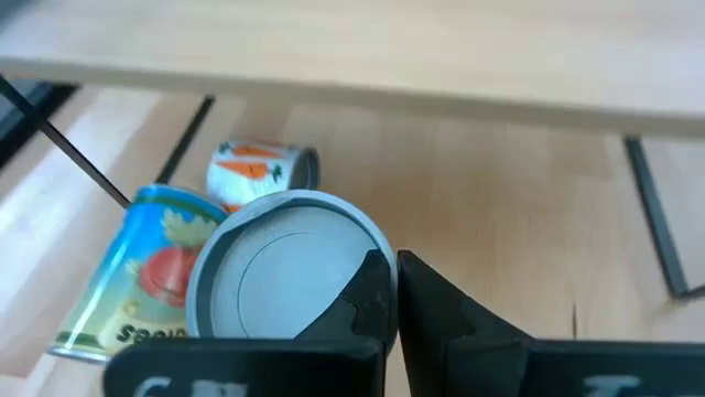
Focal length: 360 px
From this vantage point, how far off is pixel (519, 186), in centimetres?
28.8 cm.
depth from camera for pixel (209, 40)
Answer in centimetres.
16.5 cm.
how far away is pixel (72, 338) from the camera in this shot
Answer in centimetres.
17.0 cm.
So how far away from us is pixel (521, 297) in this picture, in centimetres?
23.9 cm.
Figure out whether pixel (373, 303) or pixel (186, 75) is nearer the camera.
Pixel (373, 303).
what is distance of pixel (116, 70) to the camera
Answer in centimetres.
15.8 cm.
